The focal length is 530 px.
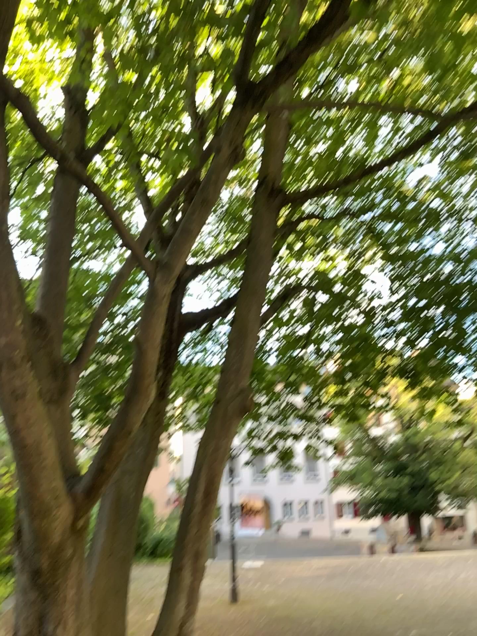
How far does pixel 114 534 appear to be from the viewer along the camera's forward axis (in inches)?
139

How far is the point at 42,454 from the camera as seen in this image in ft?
9.34

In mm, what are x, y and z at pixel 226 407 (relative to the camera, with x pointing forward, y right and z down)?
(3781, -81, 685)

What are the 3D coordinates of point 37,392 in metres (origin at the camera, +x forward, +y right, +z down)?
(2.70, -1.02, 0.41)

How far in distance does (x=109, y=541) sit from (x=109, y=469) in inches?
28.0

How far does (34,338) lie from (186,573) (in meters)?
2.00

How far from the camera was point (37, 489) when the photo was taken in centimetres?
297

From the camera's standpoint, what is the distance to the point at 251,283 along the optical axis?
3982 millimetres

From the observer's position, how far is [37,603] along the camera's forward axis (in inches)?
128

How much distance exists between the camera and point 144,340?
2844 millimetres

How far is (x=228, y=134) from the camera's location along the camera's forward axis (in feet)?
8.93

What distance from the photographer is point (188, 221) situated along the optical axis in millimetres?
2781

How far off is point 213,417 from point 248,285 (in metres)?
1.00

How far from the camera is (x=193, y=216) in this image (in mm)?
2773

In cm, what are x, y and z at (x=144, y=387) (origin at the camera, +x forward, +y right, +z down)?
(287, -50, 41)
